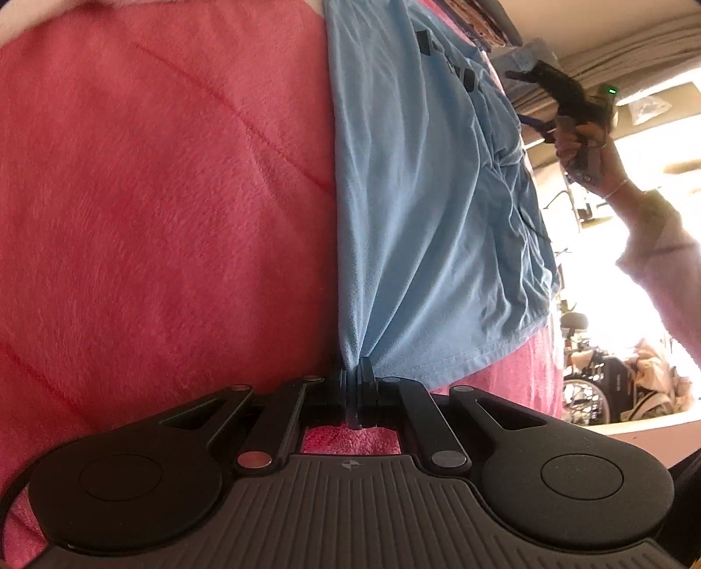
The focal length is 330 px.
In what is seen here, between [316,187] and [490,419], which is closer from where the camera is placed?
[490,419]

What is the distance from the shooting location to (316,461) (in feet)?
0.201

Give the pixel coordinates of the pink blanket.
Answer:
[154,219]

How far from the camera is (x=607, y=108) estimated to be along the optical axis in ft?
0.962

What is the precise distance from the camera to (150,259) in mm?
85

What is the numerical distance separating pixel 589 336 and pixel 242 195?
2199mm

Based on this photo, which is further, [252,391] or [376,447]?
[376,447]

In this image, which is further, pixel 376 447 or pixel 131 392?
pixel 376 447

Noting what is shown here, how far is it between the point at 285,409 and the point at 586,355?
1.959 meters

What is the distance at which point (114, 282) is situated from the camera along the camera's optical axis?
0.249ft

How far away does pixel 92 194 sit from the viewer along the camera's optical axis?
0.073 m

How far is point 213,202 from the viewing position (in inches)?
4.05

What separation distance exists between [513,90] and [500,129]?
4.825 ft

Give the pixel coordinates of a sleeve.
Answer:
(666, 272)

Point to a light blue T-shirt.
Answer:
[430, 210]

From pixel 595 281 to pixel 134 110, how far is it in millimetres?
3022

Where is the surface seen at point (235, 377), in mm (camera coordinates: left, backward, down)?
(39, -101, 30)

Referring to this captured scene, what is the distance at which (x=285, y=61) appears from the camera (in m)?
0.143

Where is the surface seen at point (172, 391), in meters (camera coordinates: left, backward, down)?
(0.055, -0.085, 0.031)

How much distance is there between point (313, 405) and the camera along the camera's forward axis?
92mm
